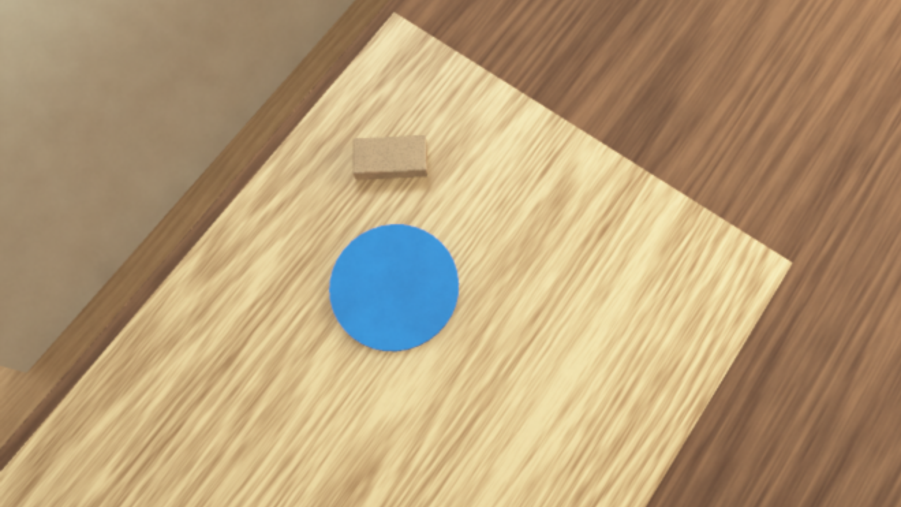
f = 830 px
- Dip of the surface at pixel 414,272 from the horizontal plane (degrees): 0
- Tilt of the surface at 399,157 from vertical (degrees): 90
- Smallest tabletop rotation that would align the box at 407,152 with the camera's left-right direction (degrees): 2
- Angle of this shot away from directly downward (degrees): 16
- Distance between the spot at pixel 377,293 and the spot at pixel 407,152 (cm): 11.0
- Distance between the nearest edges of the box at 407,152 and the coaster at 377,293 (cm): 3.9
